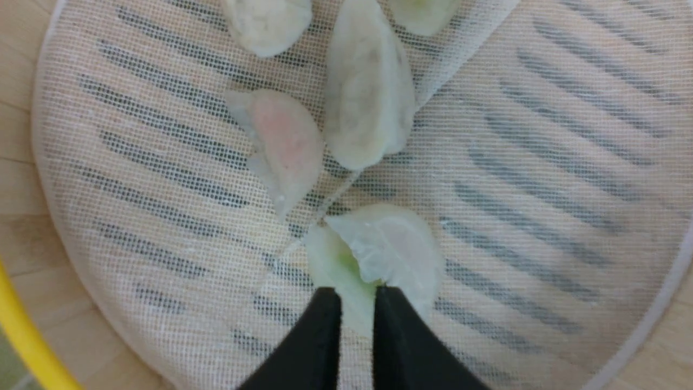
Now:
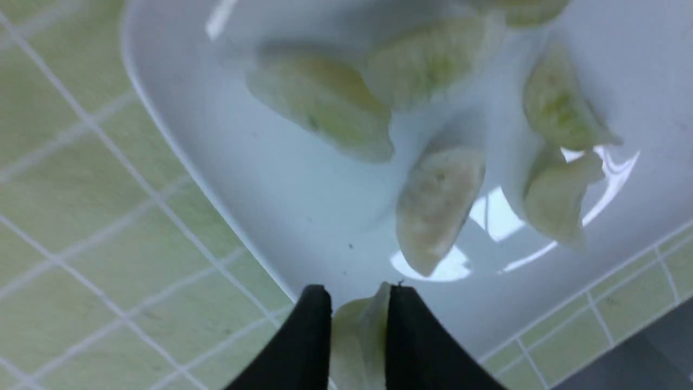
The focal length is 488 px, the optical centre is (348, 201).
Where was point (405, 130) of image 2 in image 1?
out of view
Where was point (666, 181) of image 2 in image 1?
out of view
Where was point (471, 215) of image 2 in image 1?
out of view
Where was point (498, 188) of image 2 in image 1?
out of view
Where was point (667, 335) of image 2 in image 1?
out of view
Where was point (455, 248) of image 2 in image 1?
out of view
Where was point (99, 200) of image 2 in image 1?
out of view
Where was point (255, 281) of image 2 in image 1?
out of view
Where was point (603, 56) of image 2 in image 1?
out of view
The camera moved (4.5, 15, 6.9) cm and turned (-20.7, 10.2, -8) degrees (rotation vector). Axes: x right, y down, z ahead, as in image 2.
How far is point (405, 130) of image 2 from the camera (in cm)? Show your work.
Same point in image 1: out of view, so can't triangulate
Depth ~ 21.0 cm
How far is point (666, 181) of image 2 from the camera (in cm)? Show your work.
Same point in image 1: out of view, so can't triangulate
Depth ~ 25.9 cm
